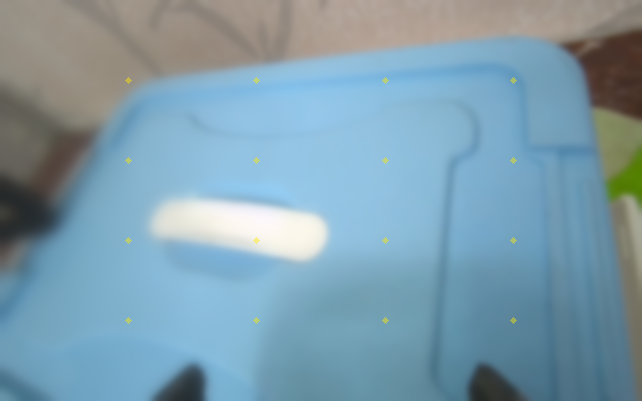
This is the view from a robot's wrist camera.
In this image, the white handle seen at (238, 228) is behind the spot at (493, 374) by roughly 0.074 m.
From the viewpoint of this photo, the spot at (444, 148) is 0.140 m away.
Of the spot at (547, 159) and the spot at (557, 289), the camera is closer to the spot at (557, 289).
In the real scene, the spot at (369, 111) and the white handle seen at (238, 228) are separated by 0.094 m, point to point.
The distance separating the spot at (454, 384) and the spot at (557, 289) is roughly 0.047 m.
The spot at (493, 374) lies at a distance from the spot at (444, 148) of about 0.092 m.
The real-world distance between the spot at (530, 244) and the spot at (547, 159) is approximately 0.036 m.
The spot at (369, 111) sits 0.169 m from the camera.
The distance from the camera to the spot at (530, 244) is 0.109 m.
